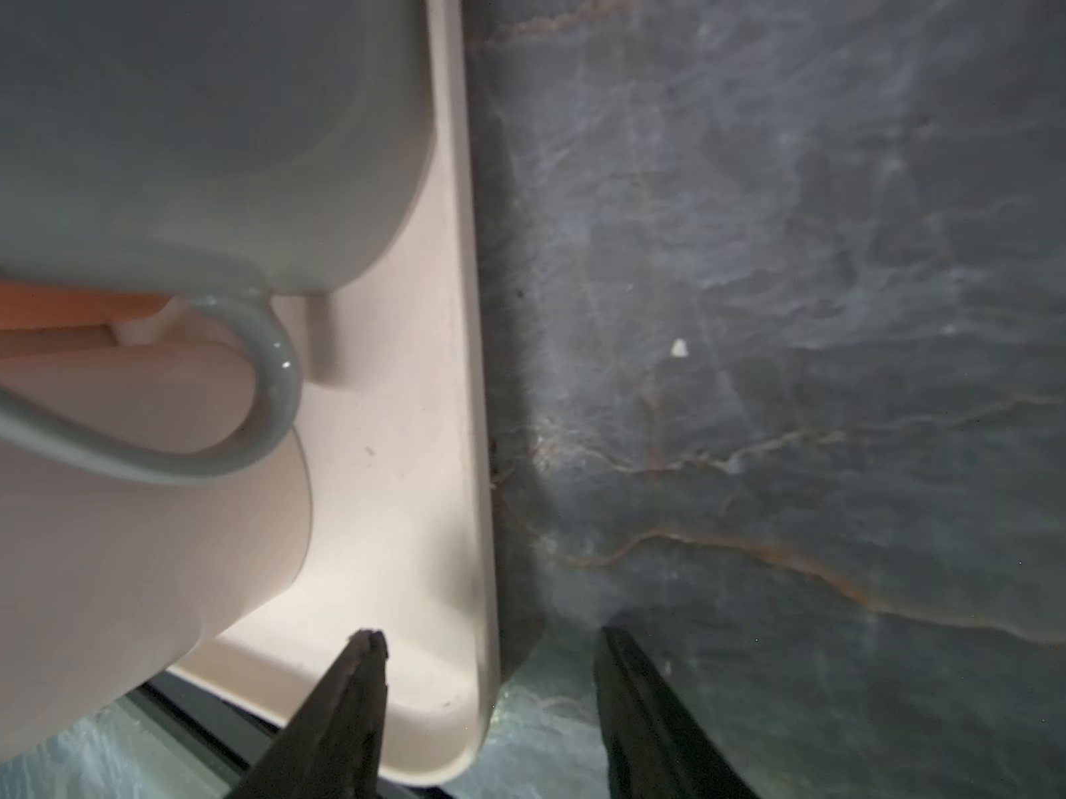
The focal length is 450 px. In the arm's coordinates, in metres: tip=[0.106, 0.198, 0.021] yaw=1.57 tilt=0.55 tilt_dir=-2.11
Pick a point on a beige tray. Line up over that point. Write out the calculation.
Beige tray: at (396, 572)
Where the gripper would land: (493, 639)
Offset right in the image ≈ -0.032 m
Offset up in the image ≈ 0.002 m
Image right, in the arm's axes = (cos(yaw), sin(yaw)) = (cos(1.57), sin(1.57)) = (0.001, 1.000)
Image up, in the arm's axes = (-sin(yaw), cos(yaw)) = (-1.000, 0.001)
Move = offset right * image right + offset up * image up = -0.032 * (0.001, 1.000) + 0.002 * (-1.000, 0.001) = (-0.002, -0.032) m
Target = tip + move = (0.106, 0.198) + (-0.002, -0.032) = (0.104, 0.166) m
Length of the move = sqrt((-0.002)^2 + (-0.032)^2) = 0.032 m
Lined up before moving (within 0.02 m)? 0.032 >= 0.02, so no
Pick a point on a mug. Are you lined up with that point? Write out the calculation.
Mug: at (196, 154)
Where the gripper would land: (493, 639)
Offset right in the image ≈ -0.022 m
Offset up in the image ≈ 0.085 m
Image right, in the arm's axes = (cos(yaw), sin(yaw)) = (cos(1.57), sin(1.57)) = (0.001, 1.000)
Image up, in the arm's axes = (-sin(yaw), cos(yaw)) = (-1.000, 0.001)
Move = offset right * image right + offset up * image up = -0.022 * (0.001, 1.000) + 0.085 * (-1.000, 0.001) = (-0.085, -0.022) m
Target = tip + move = (0.106, 0.198) + (-0.085, -0.022) = (0.021, 0.176) m
Length of the move = sqrt((-0.085)^2 + (-0.022)^2) = 0.088 m
Lined up (within 0.02 m)? 0.088 >= 0.02, so no
